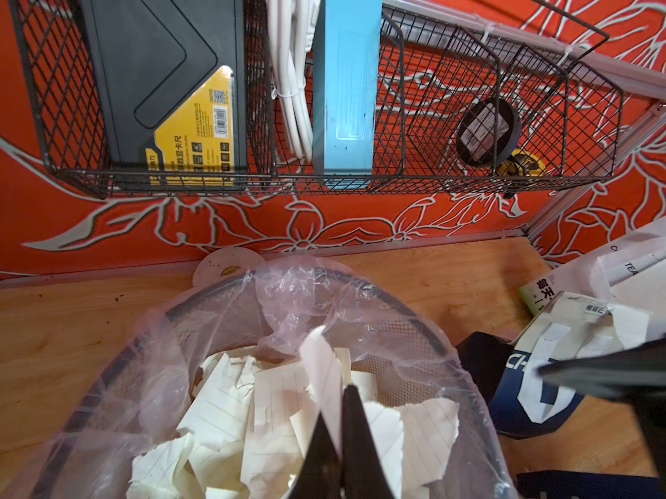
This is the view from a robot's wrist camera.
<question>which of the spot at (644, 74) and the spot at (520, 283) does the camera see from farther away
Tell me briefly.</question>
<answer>The spot at (520, 283).</answer>
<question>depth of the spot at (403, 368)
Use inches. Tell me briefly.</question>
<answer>8.8 inches, roughly.</answer>
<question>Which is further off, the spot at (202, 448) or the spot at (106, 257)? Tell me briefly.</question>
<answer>The spot at (106, 257) is deeper.</answer>
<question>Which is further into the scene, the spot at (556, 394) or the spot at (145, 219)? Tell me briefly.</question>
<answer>Looks like the spot at (145, 219).</answer>
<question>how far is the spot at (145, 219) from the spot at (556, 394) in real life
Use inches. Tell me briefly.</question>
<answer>Somewhere around 23.6 inches.</answer>
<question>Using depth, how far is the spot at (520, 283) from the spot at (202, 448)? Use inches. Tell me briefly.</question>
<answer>Around 28.0 inches, point to point.</answer>
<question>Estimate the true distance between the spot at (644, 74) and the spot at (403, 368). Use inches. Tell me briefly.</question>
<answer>24.8 inches or so.</answer>
